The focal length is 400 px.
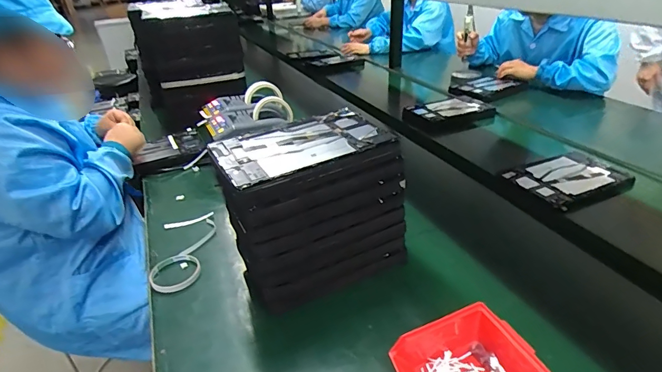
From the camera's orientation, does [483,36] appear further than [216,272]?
Yes

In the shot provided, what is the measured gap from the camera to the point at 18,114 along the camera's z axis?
848 mm

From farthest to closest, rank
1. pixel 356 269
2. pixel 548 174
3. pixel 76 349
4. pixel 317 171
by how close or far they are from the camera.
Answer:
pixel 76 349 > pixel 548 174 > pixel 356 269 > pixel 317 171

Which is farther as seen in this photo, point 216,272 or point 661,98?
point 661,98

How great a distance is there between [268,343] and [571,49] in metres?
1.329

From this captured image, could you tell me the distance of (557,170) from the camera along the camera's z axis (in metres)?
0.862

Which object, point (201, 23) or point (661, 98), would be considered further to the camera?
point (661, 98)

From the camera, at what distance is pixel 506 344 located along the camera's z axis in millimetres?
519

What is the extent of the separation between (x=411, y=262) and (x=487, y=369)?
0.666 feet

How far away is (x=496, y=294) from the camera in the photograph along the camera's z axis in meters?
0.590

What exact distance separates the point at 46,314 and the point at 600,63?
161.4 cm

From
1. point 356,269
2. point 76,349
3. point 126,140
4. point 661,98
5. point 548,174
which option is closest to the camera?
point 356,269

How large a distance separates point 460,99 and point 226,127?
2.519ft

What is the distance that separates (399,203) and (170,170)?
26.27 inches

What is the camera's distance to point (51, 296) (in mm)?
911

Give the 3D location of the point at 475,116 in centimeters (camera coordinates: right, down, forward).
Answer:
(42.2, -20.3, 118.0)

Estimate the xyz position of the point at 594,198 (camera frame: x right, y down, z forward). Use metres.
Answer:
(0.516, 0.024, 0.790)

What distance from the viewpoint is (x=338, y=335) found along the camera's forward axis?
55.3 cm

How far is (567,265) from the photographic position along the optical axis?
0.703 metres

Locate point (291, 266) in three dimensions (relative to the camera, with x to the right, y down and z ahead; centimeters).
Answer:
(-5.6, 11.3, 56.3)

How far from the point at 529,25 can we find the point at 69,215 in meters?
1.498

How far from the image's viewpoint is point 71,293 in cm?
90.7

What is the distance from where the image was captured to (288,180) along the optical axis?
0.511 meters
